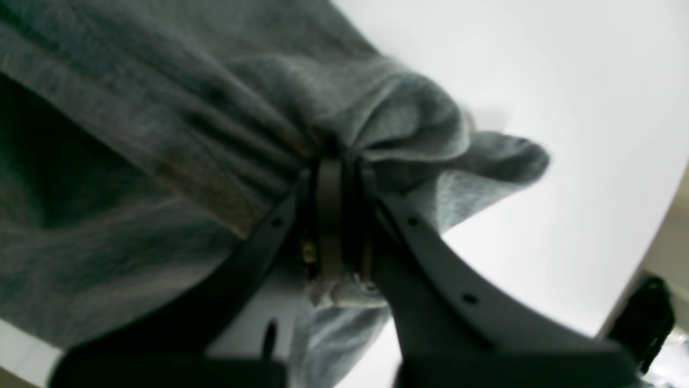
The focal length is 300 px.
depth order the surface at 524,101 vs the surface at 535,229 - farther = The surface at 535,229.
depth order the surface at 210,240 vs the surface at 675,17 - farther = The surface at 675,17.
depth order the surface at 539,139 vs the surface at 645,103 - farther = The surface at 645,103.
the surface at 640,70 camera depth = 29.1 centimeters.
